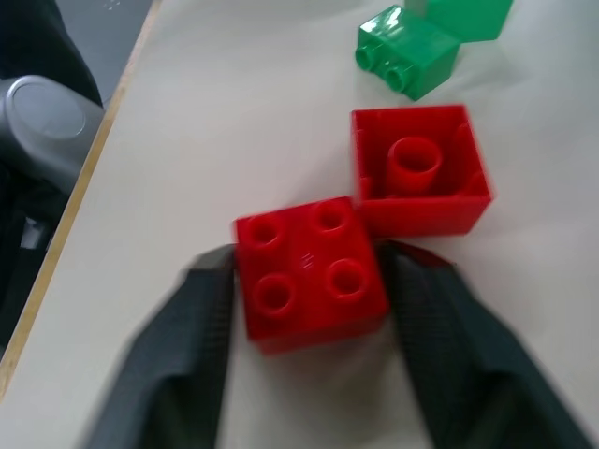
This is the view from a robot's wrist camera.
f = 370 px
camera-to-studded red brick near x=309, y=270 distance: 3.4in
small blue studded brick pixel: no small blue studded brick in this image
